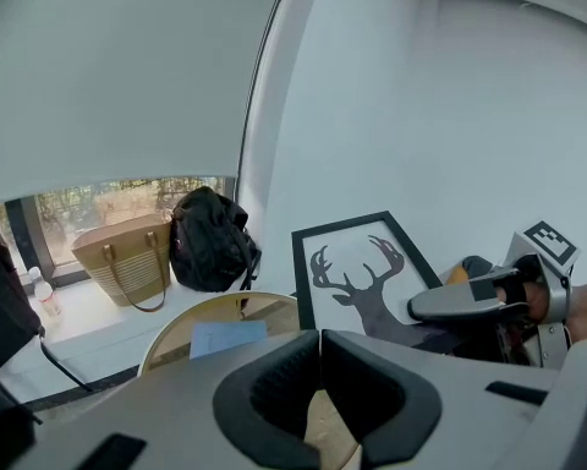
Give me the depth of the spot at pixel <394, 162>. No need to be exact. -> About 51 inches
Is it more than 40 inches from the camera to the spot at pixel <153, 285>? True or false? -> False
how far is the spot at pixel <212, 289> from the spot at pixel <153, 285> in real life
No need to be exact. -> About 9 inches
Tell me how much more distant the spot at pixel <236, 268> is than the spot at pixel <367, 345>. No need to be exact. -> About 24 inches
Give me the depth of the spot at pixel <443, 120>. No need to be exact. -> About 38 inches
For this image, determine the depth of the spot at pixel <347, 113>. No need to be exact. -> About 33 inches
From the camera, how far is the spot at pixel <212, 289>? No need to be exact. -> About 28 inches
